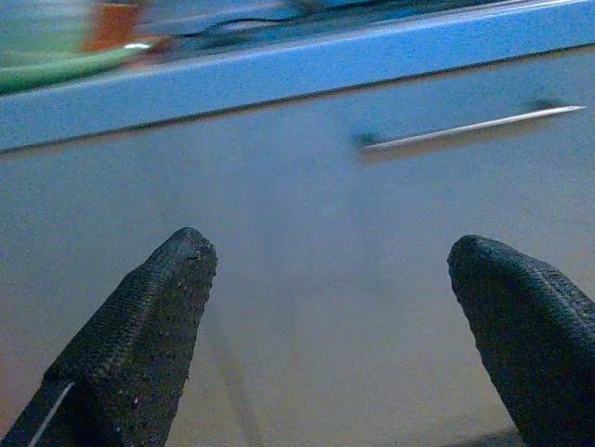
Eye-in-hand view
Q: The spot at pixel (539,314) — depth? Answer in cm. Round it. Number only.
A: 7
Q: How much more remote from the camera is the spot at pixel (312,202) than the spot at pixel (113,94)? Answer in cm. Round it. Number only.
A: 8
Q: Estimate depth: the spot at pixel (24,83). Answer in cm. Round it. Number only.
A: 29
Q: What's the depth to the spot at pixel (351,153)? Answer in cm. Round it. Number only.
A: 35
